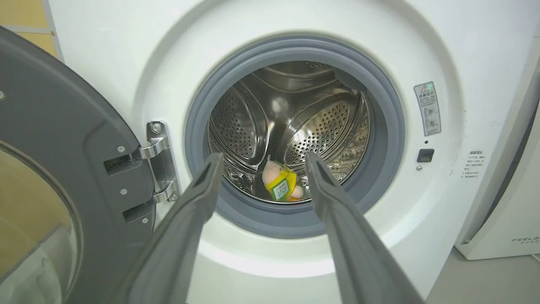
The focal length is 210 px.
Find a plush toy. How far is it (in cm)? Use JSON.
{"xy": [280, 178], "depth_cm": 50.9}
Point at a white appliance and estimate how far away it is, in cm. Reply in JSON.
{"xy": [433, 55], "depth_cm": 26.0}
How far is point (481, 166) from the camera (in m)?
0.306
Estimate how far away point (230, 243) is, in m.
0.399
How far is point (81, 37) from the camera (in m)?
0.244
